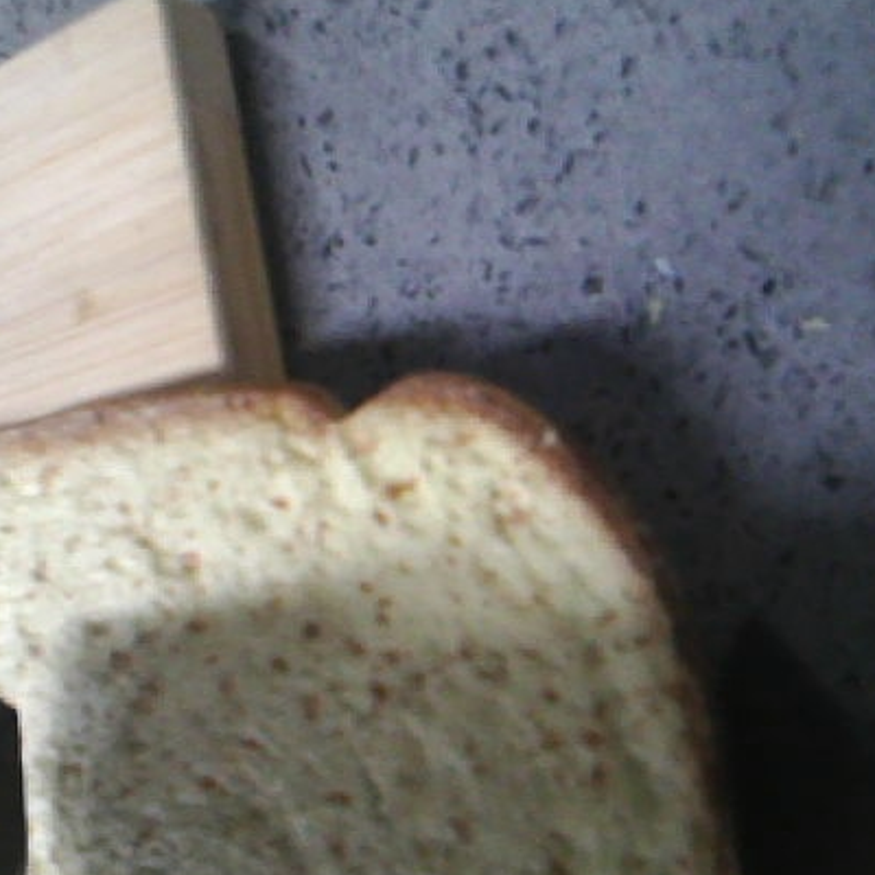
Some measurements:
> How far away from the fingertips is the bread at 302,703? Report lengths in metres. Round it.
0.01 meters
